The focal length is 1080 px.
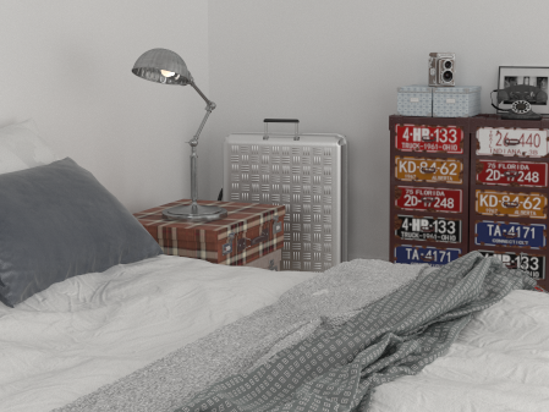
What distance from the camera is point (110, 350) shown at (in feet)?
9.28

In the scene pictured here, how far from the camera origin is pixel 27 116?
13.9ft

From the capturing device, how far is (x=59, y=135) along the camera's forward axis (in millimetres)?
4433

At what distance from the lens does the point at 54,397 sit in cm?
233

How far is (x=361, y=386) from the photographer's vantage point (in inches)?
92.5

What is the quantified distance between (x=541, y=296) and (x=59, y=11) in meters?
2.28

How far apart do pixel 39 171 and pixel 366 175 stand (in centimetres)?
210

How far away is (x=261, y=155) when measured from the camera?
5.17 metres

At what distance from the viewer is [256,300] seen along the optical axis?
3111mm

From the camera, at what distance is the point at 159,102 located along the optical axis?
5.14m

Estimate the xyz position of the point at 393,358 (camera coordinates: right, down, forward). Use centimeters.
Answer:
(27, 35, 251)

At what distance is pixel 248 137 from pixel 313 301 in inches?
88.0

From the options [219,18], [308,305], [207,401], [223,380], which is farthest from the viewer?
[219,18]

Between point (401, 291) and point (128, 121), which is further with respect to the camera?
point (128, 121)

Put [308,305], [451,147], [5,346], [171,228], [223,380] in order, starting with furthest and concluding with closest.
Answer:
[451,147]
[171,228]
[308,305]
[5,346]
[223,380]

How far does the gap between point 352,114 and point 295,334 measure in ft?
9.00

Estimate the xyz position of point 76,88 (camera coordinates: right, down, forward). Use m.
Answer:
(-0.82, -0.49, 4.52)

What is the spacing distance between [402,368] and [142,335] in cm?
77

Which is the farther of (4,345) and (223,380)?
(4,345)

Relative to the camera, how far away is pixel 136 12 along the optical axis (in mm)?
4900

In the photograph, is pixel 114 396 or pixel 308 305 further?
pixel 308 305

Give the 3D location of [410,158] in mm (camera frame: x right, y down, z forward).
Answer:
(616, -217, 4895)

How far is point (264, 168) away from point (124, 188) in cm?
69
